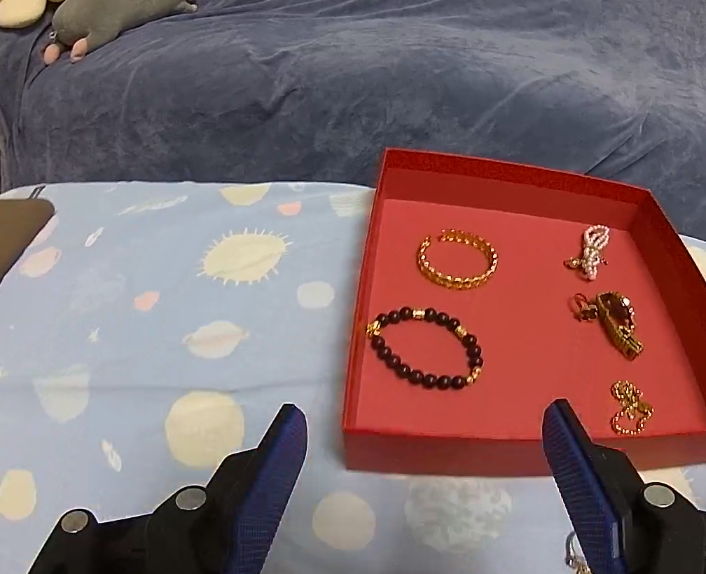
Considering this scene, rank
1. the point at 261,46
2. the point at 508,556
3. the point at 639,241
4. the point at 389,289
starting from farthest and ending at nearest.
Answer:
the point at 261,46 → the point at 639,241 → the point at 389,289 → the point at 508,556

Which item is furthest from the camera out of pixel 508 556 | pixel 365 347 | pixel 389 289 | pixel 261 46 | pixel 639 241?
pixel 261 46

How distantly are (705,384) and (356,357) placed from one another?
0.237m

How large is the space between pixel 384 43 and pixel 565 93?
1.153ft

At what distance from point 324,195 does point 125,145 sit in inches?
26.09

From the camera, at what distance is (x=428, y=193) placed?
35.7cm

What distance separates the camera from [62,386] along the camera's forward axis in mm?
227

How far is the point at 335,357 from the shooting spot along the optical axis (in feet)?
0.829

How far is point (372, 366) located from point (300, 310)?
0.202 ft

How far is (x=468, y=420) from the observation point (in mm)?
224

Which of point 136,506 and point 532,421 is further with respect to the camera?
point 532,421

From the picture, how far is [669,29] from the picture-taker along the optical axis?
0.834 metres

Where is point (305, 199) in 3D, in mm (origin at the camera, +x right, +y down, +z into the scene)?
(-42, -74, 362)

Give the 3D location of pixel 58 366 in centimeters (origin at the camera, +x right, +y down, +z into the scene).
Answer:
(-19.9, 4.9, 23.6)

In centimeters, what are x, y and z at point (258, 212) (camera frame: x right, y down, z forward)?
(-7.9, -6.1, 34.8)

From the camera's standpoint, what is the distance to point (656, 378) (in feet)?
0.775

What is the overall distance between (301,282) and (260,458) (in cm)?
20.5

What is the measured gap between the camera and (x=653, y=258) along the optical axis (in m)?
0.304

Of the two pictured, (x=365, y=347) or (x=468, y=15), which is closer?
(x=365, y=347)

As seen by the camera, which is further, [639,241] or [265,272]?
[639,241]

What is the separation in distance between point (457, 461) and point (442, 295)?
0.130m

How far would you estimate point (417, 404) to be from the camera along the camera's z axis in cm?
23.1

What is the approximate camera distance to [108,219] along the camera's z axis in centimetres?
34.6
